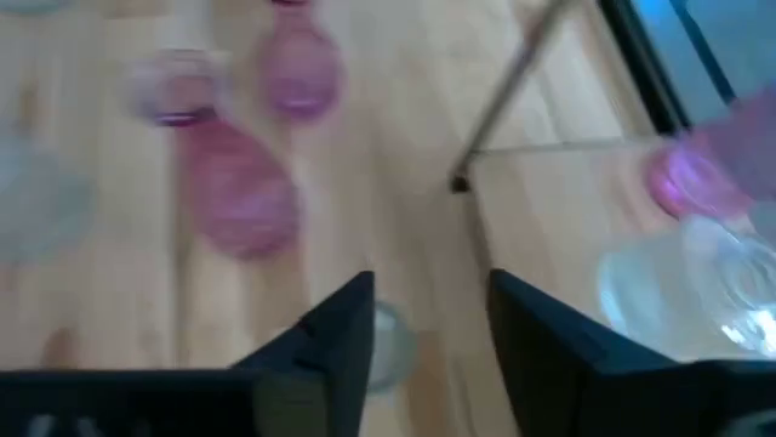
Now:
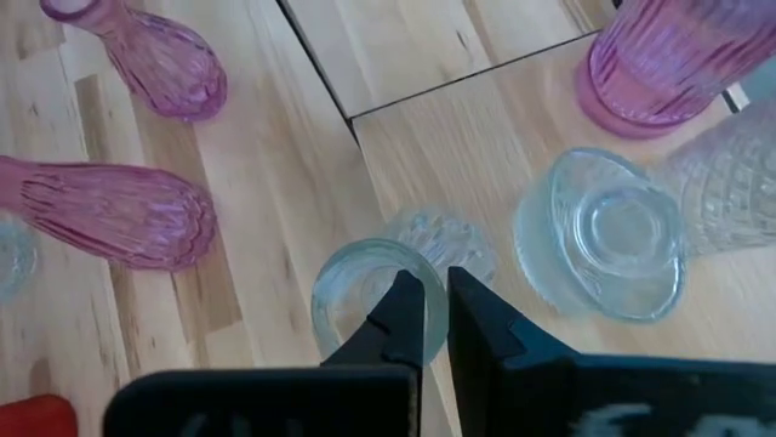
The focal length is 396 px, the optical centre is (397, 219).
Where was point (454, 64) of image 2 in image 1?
[532, 133]
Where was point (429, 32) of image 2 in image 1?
[514, 107]
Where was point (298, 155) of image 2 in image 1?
[390, 180]
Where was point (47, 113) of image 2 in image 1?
[132, 76]
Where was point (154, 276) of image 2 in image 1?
[222, 263]
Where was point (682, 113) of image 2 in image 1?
[734, 217]
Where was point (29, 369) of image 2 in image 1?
[45, 339]
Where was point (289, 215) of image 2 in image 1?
[374, 232]
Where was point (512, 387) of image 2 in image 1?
on the gripper
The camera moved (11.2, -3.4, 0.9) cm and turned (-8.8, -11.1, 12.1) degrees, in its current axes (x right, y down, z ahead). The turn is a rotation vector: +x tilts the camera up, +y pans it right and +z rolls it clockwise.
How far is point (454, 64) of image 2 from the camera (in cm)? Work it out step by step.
In image 1: (532, 133)
Lens distortion: small
Without the rotation = (532, 133) rotated by (8.8, 11.1, -12.1) degrees = (603, 16)
Disparity in x = 603 − 454 = 149 px
Pixels from centre = 603 − 397 = 206 px
Depth = (focal length × move right − pixels from centre × move ahead) ÷ disparity = (396 × 11.2 − 206 × 0.9) ÷ 149 = (4435.2 − 185.4) ÷ 149 = 4249.8 ÷ 149 = 28.5 cm
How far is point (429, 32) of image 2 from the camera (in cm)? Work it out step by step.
In image 1: (514, 107)
Lens distortion: small
Without the rotation = (514, 107) rotated by (8.8, 11.1, -12.1) degrees = (576, -9)
Disparity in x = 576 − 429 = 147 px
Pixels from centre = 576 − 397 = 179 px
Depth = (focal length × move right − pixels from centre × move ahead) ÷ disparity = (396 × 11.2 − 179 × 0.9) ÷ 147 = (4435.2 − 161.1) ÷ 147 = 4274.1 ÷ 147 = 29.1 cm
